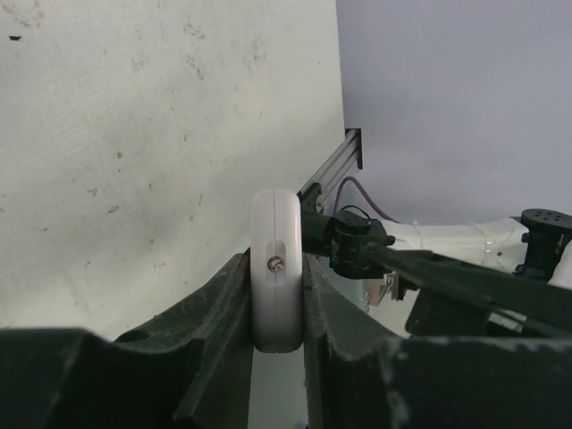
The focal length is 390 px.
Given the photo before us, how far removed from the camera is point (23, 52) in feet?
0.80

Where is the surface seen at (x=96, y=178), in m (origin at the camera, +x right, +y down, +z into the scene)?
(-0.147, -0.028, 0.302)

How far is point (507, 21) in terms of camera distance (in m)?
0.58

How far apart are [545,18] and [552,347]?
2.299 ft

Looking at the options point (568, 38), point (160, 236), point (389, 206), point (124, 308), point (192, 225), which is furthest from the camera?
point (389, 206)

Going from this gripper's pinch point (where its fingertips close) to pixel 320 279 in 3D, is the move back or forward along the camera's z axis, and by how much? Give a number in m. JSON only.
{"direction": "back", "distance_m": 0.036}

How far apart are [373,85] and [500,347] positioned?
756 mm

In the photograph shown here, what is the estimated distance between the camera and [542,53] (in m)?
0.58

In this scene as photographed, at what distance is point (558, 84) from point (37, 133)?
0.70 m

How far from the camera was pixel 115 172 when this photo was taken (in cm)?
31.6

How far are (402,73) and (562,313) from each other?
0.58m

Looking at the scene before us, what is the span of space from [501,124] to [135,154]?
0.61 metres

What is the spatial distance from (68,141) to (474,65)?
2.031ft

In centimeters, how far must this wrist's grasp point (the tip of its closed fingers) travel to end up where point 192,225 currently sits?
27.7

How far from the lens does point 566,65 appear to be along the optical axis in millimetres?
579

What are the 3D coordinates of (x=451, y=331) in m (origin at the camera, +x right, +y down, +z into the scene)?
(0.111, 0.078, 0.256)

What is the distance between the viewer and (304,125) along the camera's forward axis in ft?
1.97

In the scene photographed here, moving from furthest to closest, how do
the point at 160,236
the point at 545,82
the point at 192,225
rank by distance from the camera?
the point at 545,82, the point at 192,225, the point at 160,236

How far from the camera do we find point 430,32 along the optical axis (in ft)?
2.09

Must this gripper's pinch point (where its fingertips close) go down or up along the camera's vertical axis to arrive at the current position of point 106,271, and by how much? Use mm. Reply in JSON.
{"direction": "down", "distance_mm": 29}

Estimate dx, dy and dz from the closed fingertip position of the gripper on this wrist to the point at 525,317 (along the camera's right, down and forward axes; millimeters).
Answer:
(141, 41, 69)

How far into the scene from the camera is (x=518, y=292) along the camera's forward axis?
219mm

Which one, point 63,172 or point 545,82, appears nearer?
point 63,172

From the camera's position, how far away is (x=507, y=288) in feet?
0.73

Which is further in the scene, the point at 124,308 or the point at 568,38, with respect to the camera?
the point at 568,38

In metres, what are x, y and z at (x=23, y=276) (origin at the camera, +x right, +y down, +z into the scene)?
(-0.180, 0.043, 0.264)

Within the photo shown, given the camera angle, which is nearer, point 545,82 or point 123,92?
point 123,92
